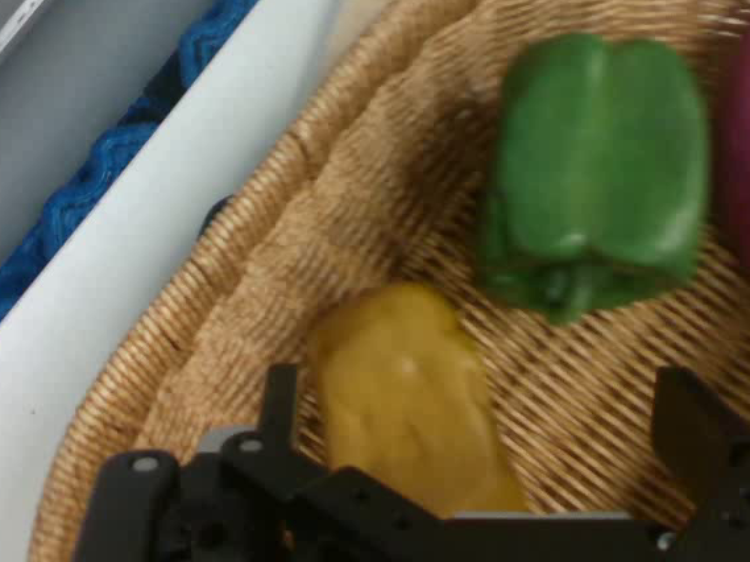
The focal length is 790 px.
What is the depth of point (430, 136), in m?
0.28
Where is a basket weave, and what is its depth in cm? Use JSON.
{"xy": [311, 219], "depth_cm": 26.0}
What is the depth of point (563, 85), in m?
0.23
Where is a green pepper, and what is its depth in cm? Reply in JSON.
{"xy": [596, 173], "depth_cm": 22.4}
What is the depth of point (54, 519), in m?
0.21
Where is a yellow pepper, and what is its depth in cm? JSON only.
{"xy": [406, 392], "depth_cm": 22.8}
